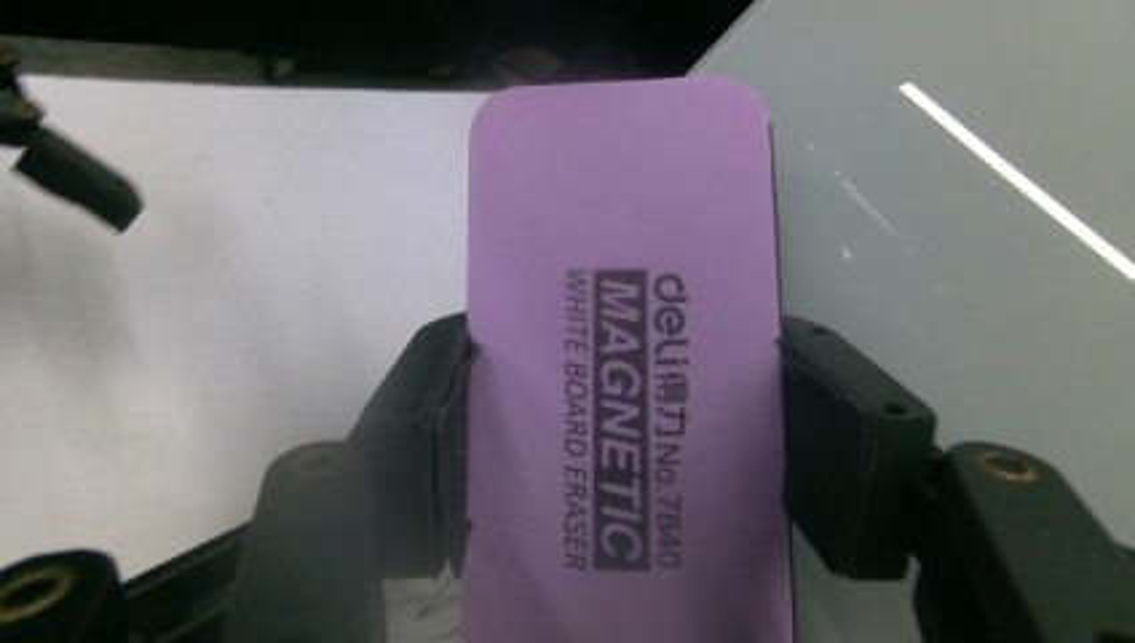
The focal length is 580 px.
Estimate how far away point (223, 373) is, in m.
0.26
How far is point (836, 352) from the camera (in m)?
0.08
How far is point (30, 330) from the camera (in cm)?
24.3
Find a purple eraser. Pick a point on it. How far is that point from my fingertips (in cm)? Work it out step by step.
Where the fingertips would meet: pixel (612, 365), depth: about 11.2 cm
Purple eraser: pixel (627, 539), depth: about 8.7 cm
Forward = object depth - fingertip depth = 8.7 - 11.2 = -2.5 cm
Right of the fingertips: about 0.0 cm
Down from the fingertips: about 2.4 cm
Distance = sqrt(forward^2 + right^2 + down^2) = sqrt((-2.5)^2 + 0.0^2 + 2.4^2) = 3.5 cm
